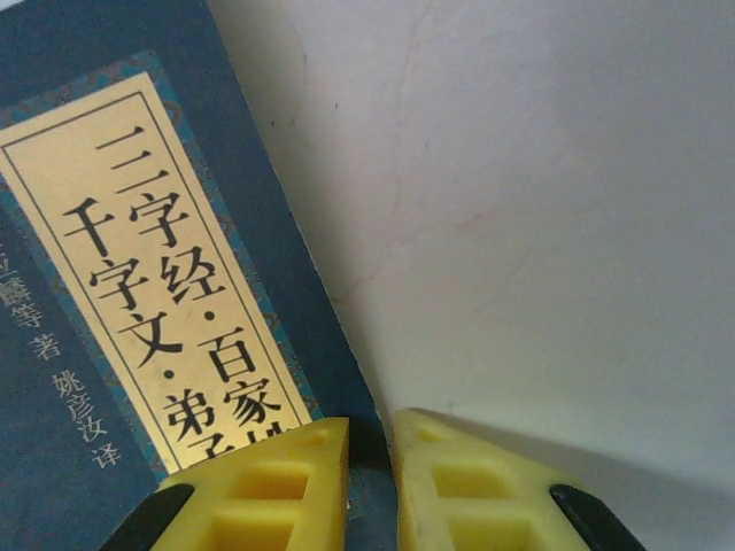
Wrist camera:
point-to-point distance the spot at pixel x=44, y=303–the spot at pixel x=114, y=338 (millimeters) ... 13
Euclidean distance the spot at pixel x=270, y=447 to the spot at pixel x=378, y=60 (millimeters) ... 65
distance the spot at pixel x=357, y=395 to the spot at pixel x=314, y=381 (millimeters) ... 9
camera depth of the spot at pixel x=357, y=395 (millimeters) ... 86
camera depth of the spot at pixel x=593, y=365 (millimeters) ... 72
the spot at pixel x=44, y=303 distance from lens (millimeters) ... 77
